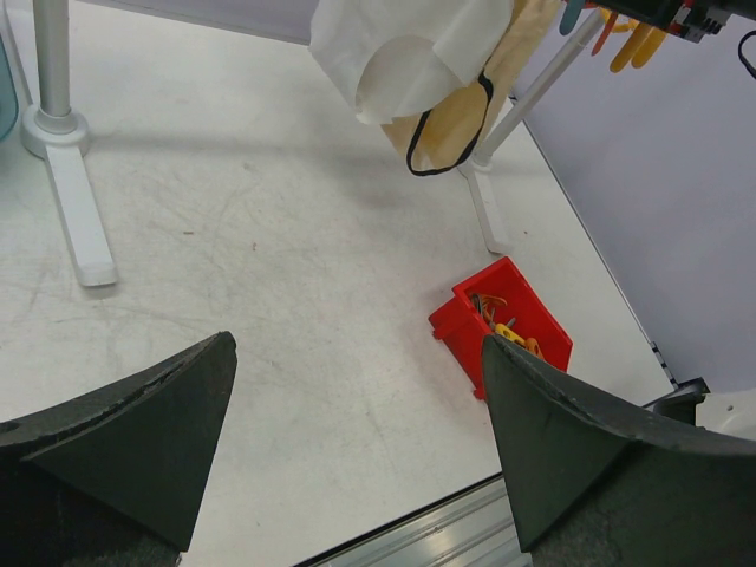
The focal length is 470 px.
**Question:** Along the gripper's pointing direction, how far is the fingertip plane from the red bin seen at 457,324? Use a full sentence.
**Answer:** The gripper's remaining advance to be level with the red bin seen at 457,324 is 9.4 inches.

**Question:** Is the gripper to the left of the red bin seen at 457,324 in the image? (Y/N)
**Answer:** Y.

